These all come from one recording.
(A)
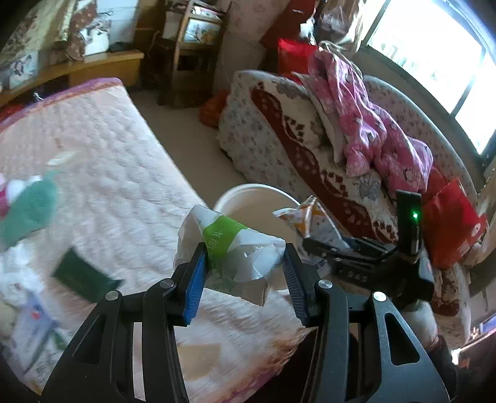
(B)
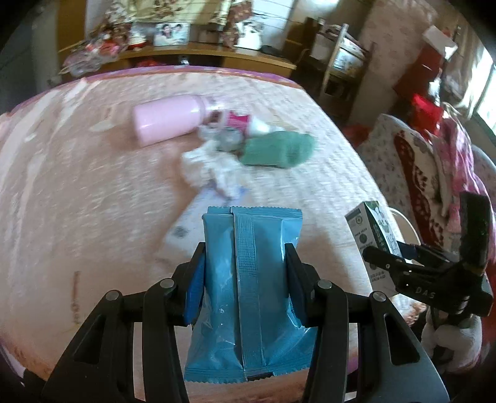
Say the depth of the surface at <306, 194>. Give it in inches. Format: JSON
{"answer_in": 11.2}
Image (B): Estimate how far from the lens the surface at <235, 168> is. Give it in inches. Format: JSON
{"answer_in": 10.2}
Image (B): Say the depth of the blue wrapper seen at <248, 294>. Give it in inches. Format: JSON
{"answer_in": 3.5}
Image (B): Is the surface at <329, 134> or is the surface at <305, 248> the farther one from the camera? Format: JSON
{"answer": "surface at <329, 134>"}
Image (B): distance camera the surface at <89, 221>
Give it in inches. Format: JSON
{"answer_in": 7.1}
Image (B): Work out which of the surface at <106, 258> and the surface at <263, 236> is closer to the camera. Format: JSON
{"answer": "surface at <263, 236>"}
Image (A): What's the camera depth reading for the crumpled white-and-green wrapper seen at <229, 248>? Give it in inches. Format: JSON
{"answer_in": 4.3}
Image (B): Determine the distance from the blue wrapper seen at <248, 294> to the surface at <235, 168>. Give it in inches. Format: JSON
{"answer_in": 7.6}
